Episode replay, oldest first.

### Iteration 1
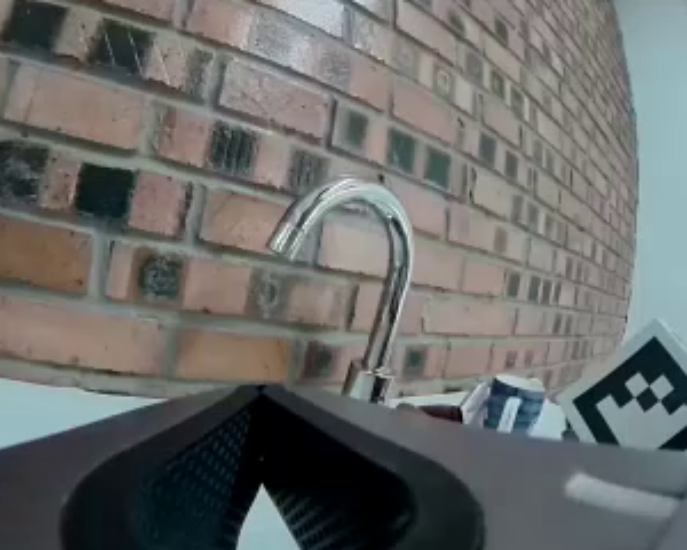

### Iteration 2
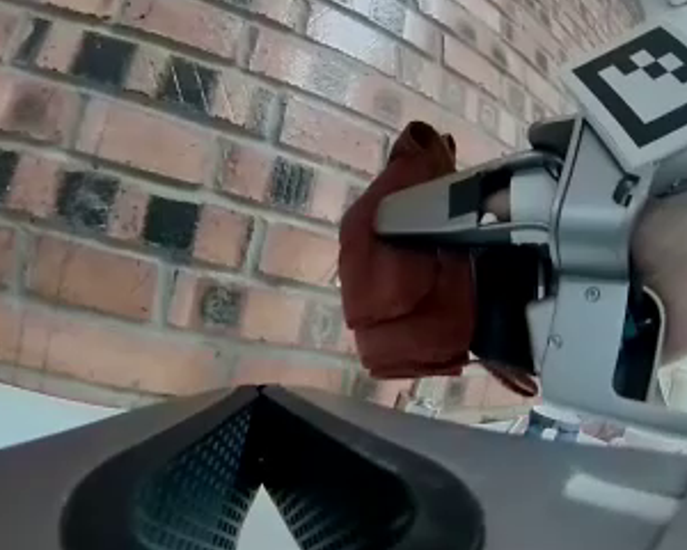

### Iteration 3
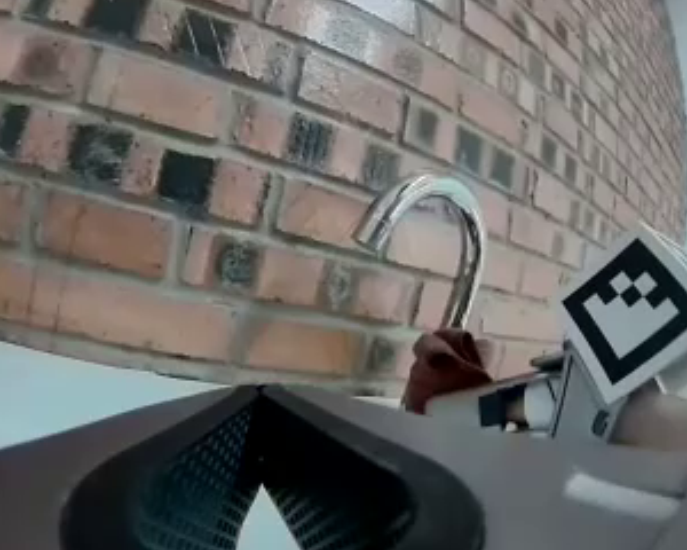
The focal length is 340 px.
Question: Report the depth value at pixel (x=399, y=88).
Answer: 33.6 centimetres

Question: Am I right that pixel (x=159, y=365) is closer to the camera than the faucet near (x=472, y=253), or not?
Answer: Yes

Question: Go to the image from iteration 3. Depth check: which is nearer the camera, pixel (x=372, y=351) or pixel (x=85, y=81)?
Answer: Pixel (x=85, y=81)

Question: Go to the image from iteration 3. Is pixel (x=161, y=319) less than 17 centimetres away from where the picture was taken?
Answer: No

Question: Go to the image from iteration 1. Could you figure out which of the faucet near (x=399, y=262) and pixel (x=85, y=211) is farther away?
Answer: The faucet near (x=399, y=262)

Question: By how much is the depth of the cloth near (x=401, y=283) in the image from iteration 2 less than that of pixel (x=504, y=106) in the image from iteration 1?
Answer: 33.0 centimetres

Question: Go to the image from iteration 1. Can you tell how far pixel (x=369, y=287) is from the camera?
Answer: 39.6 centimetres

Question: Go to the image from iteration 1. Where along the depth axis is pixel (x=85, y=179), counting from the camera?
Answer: 20.9 centimetres

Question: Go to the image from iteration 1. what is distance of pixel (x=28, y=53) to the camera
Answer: 16.0 centimetres

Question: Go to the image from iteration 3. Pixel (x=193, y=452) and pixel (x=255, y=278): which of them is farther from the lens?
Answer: Pixel (x=255, y=278)

